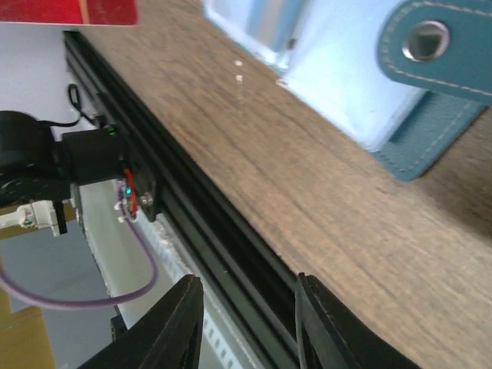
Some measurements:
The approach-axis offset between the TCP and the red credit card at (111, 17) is 5.1 centimetres.
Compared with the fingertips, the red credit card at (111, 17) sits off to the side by 5.1 centimetres left.
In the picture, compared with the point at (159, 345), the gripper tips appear higher.
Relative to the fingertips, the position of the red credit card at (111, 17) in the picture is higher.
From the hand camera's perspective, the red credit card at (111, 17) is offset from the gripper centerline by 8.1 centimetres up.
